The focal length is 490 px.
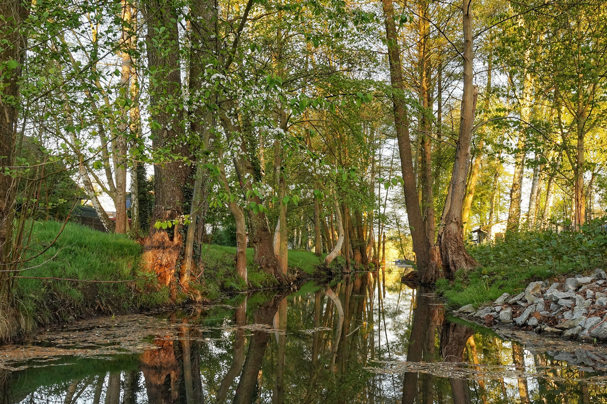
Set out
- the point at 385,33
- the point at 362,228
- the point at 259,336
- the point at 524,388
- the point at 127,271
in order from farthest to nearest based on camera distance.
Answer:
the point at 362,228 → the point at 385,33 → the point at 127,271 → the point at 259,336 → the point at 524,388

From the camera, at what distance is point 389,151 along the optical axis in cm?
3072

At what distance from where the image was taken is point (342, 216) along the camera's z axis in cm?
2336

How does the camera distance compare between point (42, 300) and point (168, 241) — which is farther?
point (168, 241)

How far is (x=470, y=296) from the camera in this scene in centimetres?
949

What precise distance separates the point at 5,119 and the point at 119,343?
115 inches

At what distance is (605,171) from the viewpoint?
75.3 feet

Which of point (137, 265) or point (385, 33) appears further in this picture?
point (385, 33)

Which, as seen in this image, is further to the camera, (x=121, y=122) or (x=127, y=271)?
(x=127, y=271)

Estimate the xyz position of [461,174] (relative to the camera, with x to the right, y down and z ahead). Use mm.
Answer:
(3777, -659, 11655)

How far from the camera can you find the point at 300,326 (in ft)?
25.4

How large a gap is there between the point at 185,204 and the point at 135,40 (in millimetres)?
4961

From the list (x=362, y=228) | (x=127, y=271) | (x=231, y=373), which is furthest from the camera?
(x=362, y=228)

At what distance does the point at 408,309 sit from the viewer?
10.4 m

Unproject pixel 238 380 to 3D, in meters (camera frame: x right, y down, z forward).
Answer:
(-0.57, 1.58, 4.36)

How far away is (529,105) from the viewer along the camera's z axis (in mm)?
13842

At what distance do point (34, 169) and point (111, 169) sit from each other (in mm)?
9196

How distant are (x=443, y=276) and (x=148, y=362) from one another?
910 cm

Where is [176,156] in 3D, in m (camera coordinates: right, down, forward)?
(-1.36, -0.49, 5.33)

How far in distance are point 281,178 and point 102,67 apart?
23.2 ft

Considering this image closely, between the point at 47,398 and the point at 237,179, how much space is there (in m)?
2.83

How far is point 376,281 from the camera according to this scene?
74.1 ft

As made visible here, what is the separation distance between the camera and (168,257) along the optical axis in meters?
10.4
